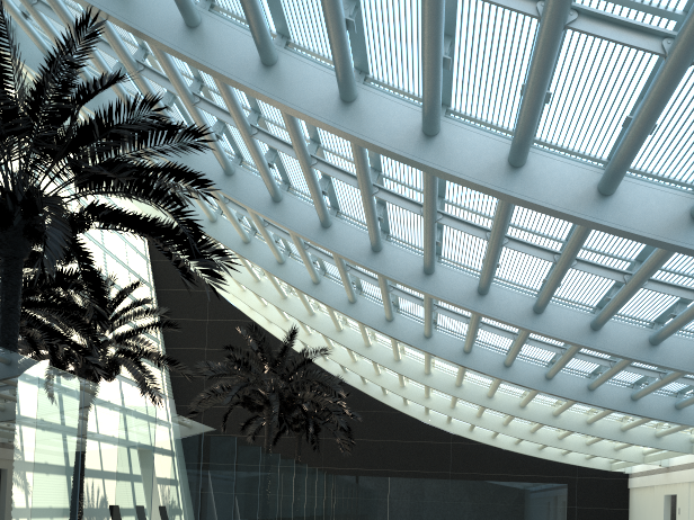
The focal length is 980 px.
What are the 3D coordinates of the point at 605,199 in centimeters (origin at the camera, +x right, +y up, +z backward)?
(264, 59, -1043)

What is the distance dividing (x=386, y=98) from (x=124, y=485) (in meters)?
5.45

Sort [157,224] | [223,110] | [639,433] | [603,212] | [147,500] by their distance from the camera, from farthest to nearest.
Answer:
1. [639,433]
2. [223,110]
3. [147,500]
4. [157,224]
5. [603,212]

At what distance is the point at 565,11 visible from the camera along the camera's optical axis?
296 inches

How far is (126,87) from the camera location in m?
17.8

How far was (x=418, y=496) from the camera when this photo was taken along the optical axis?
3851 cm

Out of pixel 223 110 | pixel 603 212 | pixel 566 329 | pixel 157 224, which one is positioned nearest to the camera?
pixel 603 212

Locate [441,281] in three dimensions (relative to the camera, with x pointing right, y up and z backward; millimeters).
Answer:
(1556, -381, -16564)

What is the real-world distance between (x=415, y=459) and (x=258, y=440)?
6.66m

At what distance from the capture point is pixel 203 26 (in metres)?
11.3

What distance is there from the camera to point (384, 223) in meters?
16.4

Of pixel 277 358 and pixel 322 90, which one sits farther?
pixel 277 358

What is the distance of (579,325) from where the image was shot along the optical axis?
16.2m

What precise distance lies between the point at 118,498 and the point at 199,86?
6092mm

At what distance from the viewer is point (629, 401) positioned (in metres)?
21.8

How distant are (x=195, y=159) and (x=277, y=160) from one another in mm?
1942

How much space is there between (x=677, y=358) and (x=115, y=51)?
9.72 meters

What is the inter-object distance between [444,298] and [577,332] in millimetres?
2227

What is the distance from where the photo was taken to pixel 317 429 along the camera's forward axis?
37.3 metres

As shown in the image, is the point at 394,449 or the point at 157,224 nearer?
the point at 157,224

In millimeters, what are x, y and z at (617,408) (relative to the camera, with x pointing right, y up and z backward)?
(6011, -3266, -21746)

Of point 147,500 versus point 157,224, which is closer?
point 157,224

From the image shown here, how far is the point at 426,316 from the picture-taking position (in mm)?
20168
